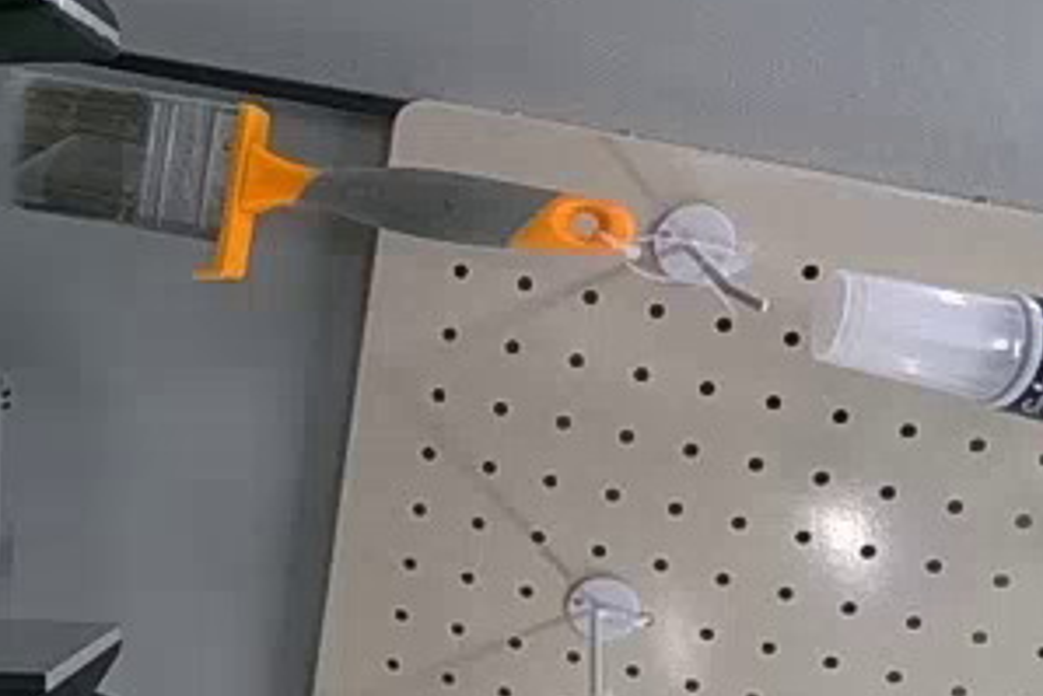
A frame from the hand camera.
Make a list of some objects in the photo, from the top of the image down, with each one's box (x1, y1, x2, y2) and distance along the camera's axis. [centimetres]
orange gray paintbrush: [200, 105, 637, 280], 26.8 cm
white pegboard hook: [598, 203, 770, 315], 30.6 cm

